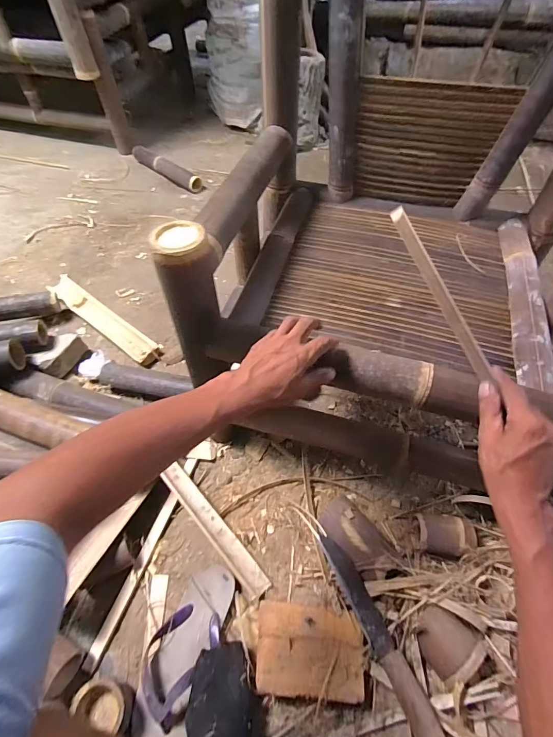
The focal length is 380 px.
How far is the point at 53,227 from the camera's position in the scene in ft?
4.468

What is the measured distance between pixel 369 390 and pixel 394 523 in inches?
13.22

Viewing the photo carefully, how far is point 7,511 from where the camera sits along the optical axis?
265 millimetres

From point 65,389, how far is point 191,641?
1.814 ft

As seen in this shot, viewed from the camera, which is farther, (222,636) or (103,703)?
(222,636)

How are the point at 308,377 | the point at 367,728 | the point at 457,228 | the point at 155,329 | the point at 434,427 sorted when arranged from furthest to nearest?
the point at 155,329, the point at 434,427, the point at 457,228, the point at 367,728, the point at 308,377

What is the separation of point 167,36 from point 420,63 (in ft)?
4.000

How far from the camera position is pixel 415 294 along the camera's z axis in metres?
0.649

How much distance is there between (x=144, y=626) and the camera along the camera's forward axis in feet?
2.048

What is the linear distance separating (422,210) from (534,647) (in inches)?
28.93

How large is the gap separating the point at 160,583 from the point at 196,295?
1.661 feet

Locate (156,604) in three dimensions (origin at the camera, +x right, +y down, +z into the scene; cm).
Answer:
(-20.3, 39.8, 64.5)

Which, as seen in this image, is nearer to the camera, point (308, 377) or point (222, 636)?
point (308, 377)

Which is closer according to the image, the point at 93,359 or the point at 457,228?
the point at 457,228

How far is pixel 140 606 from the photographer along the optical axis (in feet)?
2.107

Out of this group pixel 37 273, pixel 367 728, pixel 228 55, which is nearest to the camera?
pixel 367 728

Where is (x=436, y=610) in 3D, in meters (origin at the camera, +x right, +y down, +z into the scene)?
(0.250, 0.378, 0.601)

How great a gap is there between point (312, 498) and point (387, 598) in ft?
0.695

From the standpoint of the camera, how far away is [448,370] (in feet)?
1.738

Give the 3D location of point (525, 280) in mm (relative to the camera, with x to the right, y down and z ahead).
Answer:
(437, -156, 659)

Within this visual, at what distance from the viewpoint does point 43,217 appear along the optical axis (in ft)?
4.663

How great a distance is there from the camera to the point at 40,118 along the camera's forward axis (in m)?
1.698

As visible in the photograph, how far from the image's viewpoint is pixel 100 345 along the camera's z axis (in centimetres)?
102.2
